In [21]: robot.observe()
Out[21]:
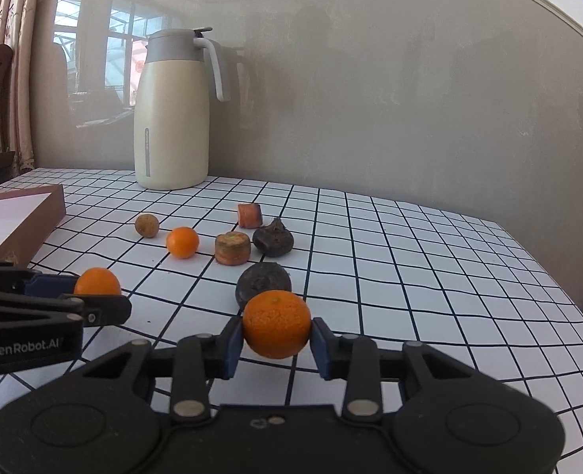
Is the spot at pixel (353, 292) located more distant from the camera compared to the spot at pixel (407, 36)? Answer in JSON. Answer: {"result": false}
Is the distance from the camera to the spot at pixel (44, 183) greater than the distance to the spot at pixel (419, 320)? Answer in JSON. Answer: {"result": true}
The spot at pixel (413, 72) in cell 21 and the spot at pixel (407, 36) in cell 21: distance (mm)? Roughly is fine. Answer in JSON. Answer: {"result_mm": 73}
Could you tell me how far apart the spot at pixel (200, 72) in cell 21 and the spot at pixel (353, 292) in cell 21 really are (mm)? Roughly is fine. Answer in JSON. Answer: {"result_mm": 401}
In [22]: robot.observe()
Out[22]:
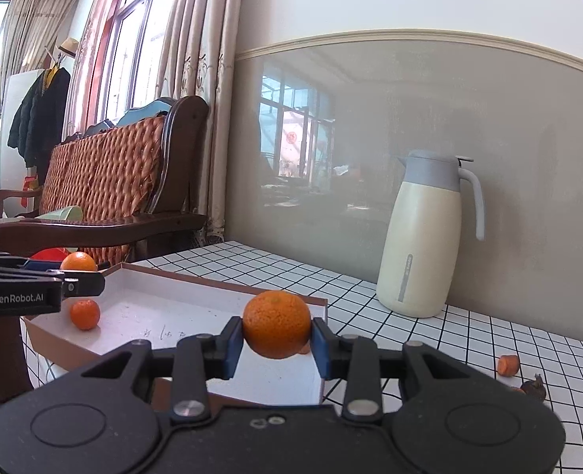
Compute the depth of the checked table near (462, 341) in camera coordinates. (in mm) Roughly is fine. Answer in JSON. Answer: {"result_mm": 379}
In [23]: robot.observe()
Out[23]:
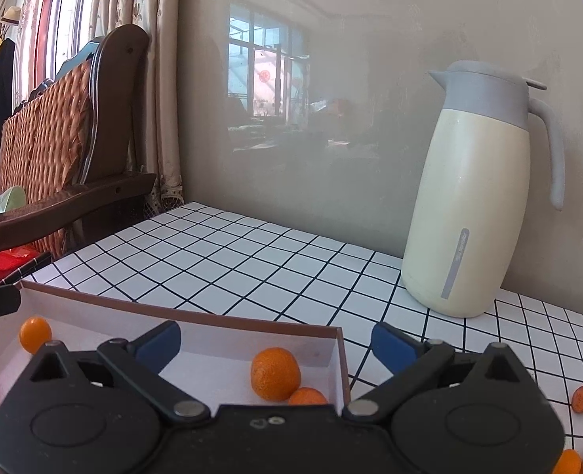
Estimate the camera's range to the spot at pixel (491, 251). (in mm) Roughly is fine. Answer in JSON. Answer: {"result_mm": 252}
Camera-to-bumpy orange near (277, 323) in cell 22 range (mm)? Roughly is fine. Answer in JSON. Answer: {"result_mm": 125}
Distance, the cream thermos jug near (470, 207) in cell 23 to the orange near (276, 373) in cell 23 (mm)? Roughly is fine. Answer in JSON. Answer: {"result_mm": 230}
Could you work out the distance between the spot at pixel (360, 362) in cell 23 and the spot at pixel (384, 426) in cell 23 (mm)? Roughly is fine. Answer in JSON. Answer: {"result_mm": 201}
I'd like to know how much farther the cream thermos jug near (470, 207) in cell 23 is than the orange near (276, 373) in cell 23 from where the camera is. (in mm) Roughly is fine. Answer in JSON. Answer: {"result_mm": 66}
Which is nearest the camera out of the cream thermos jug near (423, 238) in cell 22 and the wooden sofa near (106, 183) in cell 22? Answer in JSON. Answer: {"result": "cream thermos jug"}
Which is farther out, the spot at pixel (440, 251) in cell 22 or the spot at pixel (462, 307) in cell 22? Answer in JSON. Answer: {"result": "spot at pixel (462, 307) in cell 22"}
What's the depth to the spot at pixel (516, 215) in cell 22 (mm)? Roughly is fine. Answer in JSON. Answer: {"result_mm": 446}
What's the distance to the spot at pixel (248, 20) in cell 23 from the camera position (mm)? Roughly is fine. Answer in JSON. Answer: {"result_mm": 428}
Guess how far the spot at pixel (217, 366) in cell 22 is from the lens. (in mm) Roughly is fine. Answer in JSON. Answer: {"result_mm": 88}
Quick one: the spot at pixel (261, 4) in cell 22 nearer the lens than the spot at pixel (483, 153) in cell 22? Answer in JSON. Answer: {"result": false}
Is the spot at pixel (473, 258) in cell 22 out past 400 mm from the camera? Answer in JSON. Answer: {"result": true}
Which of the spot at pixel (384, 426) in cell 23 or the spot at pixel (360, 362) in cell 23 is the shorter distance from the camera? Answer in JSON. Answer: {"result": "spot at pixel (384, 426) in cell 23"}
